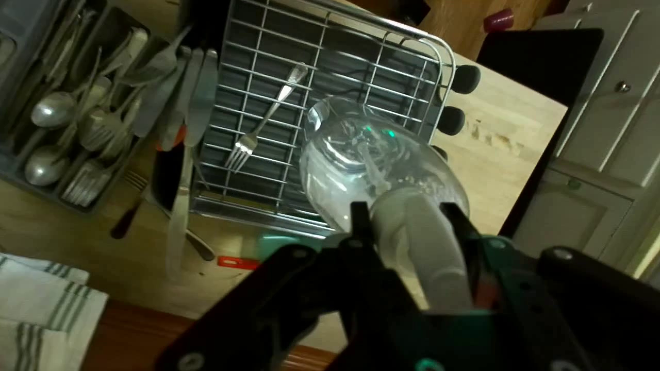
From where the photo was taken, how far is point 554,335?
7.8 centimetres

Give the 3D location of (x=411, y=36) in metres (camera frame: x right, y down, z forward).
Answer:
(0.108, -0.207, 0.521)

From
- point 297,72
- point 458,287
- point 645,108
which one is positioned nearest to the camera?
point 458,287

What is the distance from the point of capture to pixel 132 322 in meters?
0.659

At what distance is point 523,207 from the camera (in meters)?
1.260

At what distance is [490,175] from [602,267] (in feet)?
2.096

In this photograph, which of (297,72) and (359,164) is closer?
(359,164)

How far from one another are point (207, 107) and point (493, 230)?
589mm

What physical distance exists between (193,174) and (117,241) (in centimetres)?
25.6

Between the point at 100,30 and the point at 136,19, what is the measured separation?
50mm

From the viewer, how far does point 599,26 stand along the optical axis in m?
1.188

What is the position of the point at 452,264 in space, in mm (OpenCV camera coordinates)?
(39, 25, 122)

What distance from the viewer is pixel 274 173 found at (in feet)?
1.976

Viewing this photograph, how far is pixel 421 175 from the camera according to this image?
0.194 m

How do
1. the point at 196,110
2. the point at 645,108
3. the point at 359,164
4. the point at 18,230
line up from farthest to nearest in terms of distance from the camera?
the point at 645,108 → the point at 18,230 → the point at 196,110 → the point at 359,164

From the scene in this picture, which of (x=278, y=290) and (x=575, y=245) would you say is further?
(x=575, y=245)

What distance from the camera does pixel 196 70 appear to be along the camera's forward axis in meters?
0.434

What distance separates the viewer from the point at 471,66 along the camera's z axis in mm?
519

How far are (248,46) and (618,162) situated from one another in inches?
40.32

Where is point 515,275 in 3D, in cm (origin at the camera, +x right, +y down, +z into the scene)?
(4.9, 2.4, 10.2)

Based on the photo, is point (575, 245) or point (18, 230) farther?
point (575, 245)

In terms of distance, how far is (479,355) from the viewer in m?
0.083

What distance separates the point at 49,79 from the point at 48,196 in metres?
0.175
